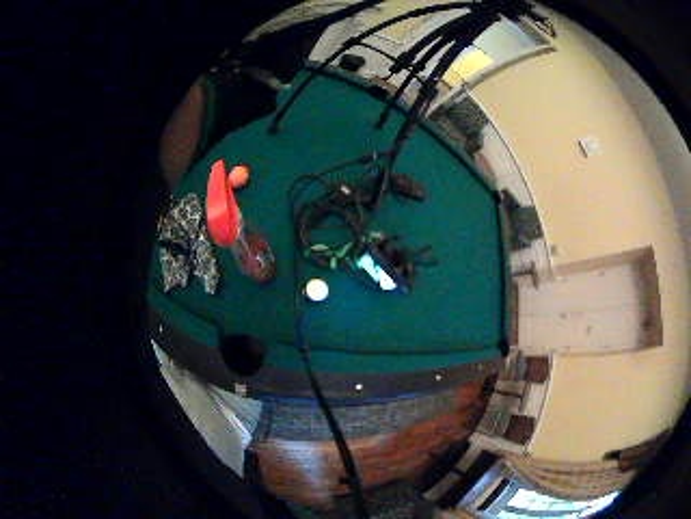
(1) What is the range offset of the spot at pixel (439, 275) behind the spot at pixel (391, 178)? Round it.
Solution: Approximately 4in
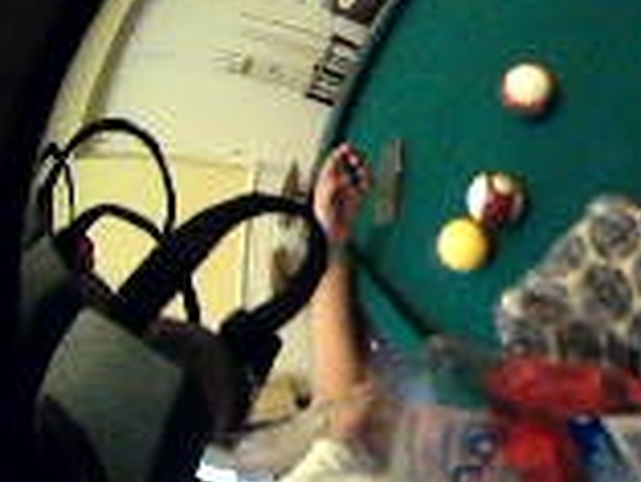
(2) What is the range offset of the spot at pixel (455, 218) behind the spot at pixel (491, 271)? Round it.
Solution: Approximately 3in
